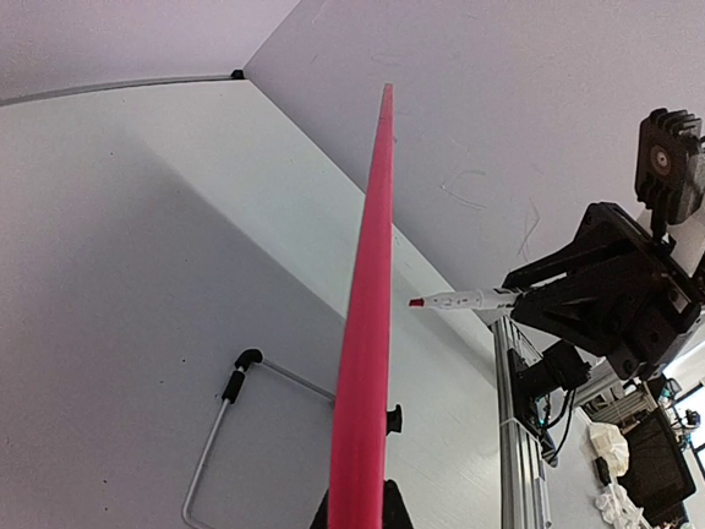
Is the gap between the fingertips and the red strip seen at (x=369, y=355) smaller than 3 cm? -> No
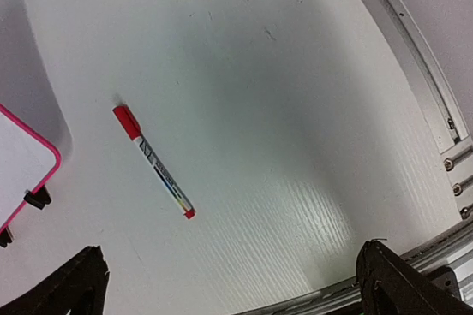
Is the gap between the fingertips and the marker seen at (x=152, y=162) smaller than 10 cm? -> No
